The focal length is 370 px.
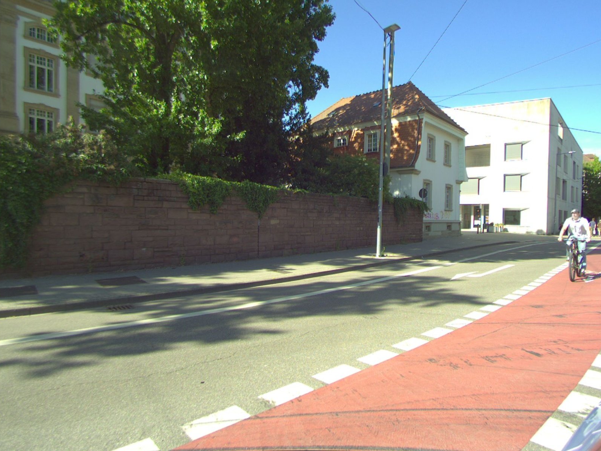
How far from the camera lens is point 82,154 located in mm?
8945

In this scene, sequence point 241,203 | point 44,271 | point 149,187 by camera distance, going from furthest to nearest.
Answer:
point 241,203 → point 149,187 → point 44,271

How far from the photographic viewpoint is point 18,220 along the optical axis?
319 inches

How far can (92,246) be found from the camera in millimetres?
9372

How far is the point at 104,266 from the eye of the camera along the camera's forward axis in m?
9.59

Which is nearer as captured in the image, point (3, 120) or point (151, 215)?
point (151, 215)

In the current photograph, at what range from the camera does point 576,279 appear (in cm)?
936

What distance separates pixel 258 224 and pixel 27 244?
644 cm

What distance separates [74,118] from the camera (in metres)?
9.26

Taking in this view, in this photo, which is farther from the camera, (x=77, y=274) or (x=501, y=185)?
(x=501, y=185)

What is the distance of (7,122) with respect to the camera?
983 inches

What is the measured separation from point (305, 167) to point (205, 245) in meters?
6.63

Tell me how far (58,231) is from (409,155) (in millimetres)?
19732

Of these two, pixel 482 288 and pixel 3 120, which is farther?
pixel 3 120

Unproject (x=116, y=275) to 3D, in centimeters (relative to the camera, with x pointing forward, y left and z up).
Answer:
(905, 441, -116)

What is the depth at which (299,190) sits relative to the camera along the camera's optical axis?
14.3 m

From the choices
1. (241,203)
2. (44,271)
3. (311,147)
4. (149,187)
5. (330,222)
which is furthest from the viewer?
(311,147)

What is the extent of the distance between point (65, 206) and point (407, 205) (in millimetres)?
16379

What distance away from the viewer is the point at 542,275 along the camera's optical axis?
10.2 metres

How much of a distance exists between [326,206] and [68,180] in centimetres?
932

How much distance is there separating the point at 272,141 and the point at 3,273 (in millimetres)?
10593

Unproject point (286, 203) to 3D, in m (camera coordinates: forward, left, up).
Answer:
(13.82, 0.51, 0.77)

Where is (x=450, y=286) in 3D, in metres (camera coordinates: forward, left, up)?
(8.54, -3.47, -1.36)
